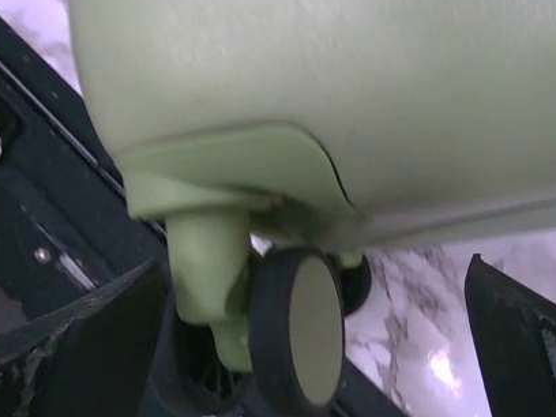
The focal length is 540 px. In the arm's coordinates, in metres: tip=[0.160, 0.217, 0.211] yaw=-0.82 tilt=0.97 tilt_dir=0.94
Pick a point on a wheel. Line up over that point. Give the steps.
Wheel: pixel (304, 330)
Going straight down, the gripper lands at: (410, 254)
Gap right in the image ≈ -0.006 m
Gap up in the image ≈ -0.018 m
Image right, in the arm's axes = (cos(yaw), sin(yaw)) = (cos(-0.82), sin(-0.82)) = (0.682, -0.731)
Image up, in the arm's axes = (-sin(yaw), cos(yaw)) = (0.731, 0.682)
Move = gap right × image right + gap up × image up = -0.006 × (0.682, -0.731) + (-0.018) × (0.731, 0.682) = (-0.017, -0.008) m
Target = tip + move = (0.160, 0.217) + (-0.017, -0.008) = (0.143, 0.209) m
Length of the move = √((-0.017)² + (-0.008)²) = 0.019 m
Already lined up (within 0.02 m)? 0.019 < 0.02, so yes
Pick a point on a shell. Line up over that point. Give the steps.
Shell: pixel (440, 25)
Going straight down, the gripper lands at: (410, 254)
Gap right in the image ≈ 0.039 m
Gap up in the image ≈ 0.054 m
Image right, in the arm's axes = (cos(yaw), sin(yaw)) = (cos(-0.82), sin(-0.82)) = (0.682, -0.731)
Image up, in the arm's axes = (-sin(yaw), cos(yaw)) = (0.731, 0.682)
Move = gap right × image right + gap up × image up = 0.039 × (0.682, -0.731) + 0.054 × (0.731, 0.682) = (0.066, 0.008) m
Target = tip + move = (0.160, 0.217) + (0.066, 0.008) = (0.226, 0.225) m
Length of the move = √(0.066² + 0.008²) = 0.066 m
Already lined up (within 0.02 m)? 0.066 ≥ 0.02, so no
